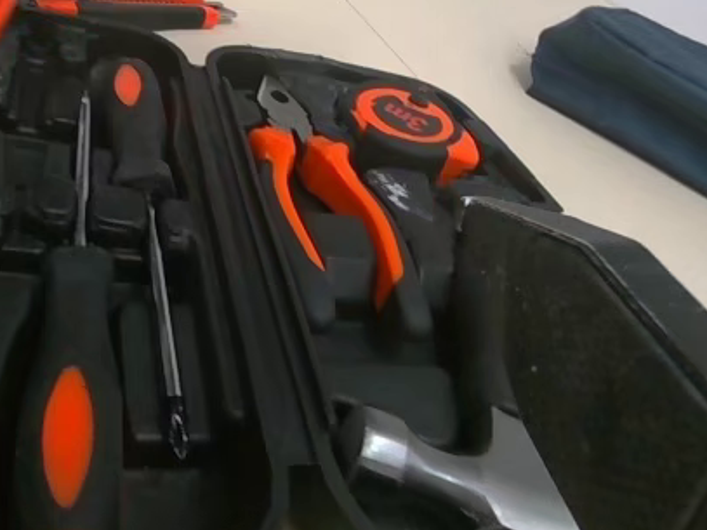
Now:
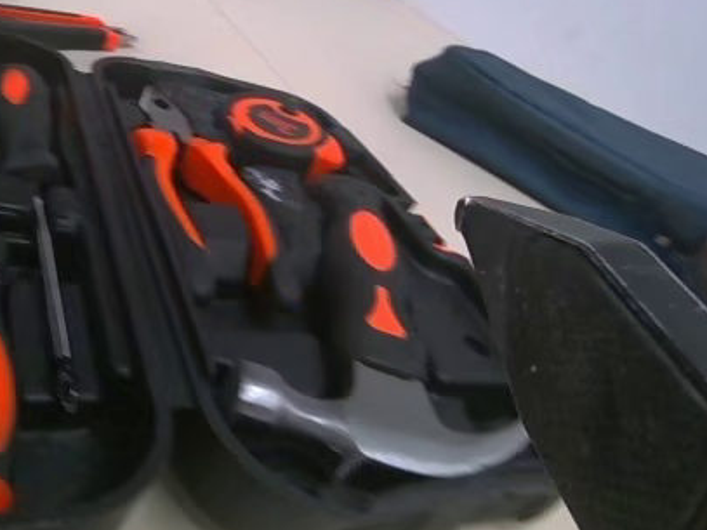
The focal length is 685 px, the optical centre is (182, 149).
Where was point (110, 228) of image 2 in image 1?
[226, 248]
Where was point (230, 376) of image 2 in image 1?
[352, 420]
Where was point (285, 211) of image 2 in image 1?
[413, 221]
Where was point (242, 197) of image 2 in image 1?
[366, 205]
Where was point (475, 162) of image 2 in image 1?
[616, 147]
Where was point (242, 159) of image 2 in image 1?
[366, 160]
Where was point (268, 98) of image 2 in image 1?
[395, 87]
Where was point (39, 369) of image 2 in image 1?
[149, 404]
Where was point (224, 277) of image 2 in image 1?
[346, 300]
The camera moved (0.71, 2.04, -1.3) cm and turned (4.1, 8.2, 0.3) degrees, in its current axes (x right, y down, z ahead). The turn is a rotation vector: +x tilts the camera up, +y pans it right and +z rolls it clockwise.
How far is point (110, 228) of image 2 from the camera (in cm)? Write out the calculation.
Same point in image 1: (226, 248)
Lens distortion: small
Without the rotation = (226, 248) rotated by (-4.1, -8.2, -0.3) degrees = (128, 299)
Disparity in y = 299 - 228 = 71 px
Pixels from centre = 299 - 149 = 150 px
Depth = (focal length * move down - pixels from centre * move ahead) / disparity = (685 * 2.04 - 150 * (-1.3)) / 71 = (1397.4 - (-195)) / 71 = 1592.4 / 71 = 22.4 cm
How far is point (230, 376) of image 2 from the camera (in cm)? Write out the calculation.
Same point in image 1: (352, 420)
Lens distortion: small
Without the rotation = (352, 420) rotated by (-4.1, -8.2, -0.3) degrees = (256, 470)
Disparity in y = 470 - 376 = 94 px
Pixels from centre = 470 - 149 = 321 px
Depth = (focal length * move down - pixels from centre * move ahead) / disparity = (685 * 2.04 - 321 * (-1.3)) / 94 = (1397.4 - (-417.3)) / 94 = 1814.7 / 94 = 19.3 cm
